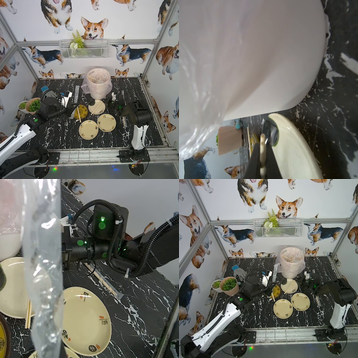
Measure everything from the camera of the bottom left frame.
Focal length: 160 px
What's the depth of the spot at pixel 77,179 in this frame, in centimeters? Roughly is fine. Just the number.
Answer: 78
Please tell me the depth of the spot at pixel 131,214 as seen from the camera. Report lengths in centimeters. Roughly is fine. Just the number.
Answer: 72
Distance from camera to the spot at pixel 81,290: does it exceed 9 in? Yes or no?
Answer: yes
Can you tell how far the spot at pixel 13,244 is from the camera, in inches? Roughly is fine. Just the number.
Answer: 14
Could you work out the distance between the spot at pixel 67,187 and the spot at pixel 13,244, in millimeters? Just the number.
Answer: 596
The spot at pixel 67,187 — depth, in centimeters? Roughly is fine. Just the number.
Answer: 83
